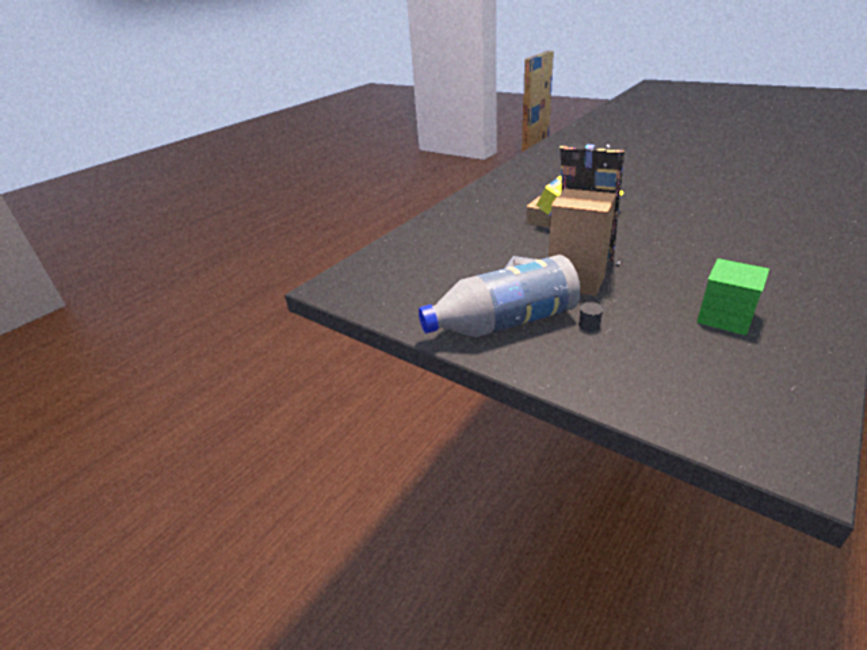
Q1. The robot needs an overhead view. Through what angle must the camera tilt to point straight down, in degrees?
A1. 55

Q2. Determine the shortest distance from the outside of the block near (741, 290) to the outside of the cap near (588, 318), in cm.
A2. 10.7

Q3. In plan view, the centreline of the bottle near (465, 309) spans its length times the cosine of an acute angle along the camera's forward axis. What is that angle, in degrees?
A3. 73

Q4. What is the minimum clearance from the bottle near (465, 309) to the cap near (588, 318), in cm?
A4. 0.5

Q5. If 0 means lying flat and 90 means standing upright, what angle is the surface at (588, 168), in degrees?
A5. 71

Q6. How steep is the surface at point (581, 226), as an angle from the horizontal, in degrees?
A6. 90

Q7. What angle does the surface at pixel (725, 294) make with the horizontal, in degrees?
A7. 90

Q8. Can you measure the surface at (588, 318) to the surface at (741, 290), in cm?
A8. 15.7

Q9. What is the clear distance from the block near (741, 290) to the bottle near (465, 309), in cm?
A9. 13.2

